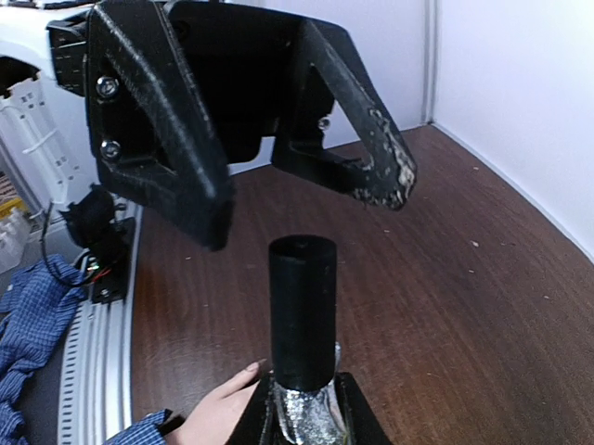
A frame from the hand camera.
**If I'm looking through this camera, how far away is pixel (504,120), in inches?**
approx. 20.5 in

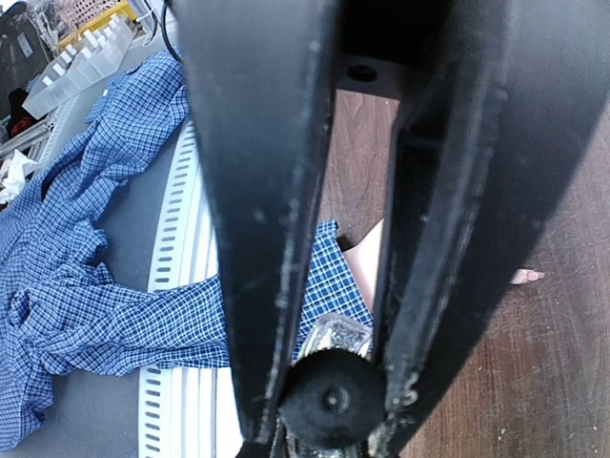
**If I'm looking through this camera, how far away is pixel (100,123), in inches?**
approx. 13.2 in

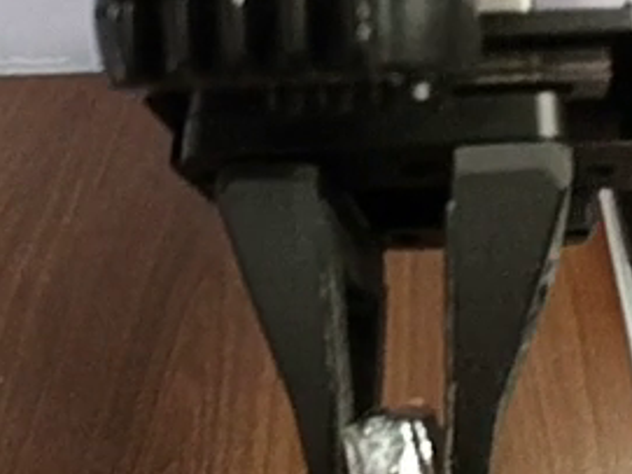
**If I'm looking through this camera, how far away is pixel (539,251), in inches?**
approx. 5.0 in

